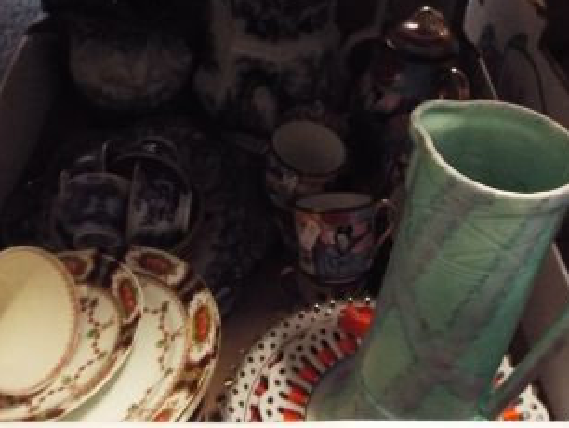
> camera to the green ceramic jug distance pls
(in m) Number only.
0.585
> If you measured straight from the teapot lid located at (424, 34) to the white teacup located at (2, 321) with a ruler, what would you get (m)? Number only.
0.380
> What's the z-distance of the small dark teapot located at (404, 86) from the camera (m)? Number only.
0.843
> Estimate the distance that separates the green ceramic jug located at (480, 265) and the small dark teapot located at (404, 86). (in m) Number only.
0.287
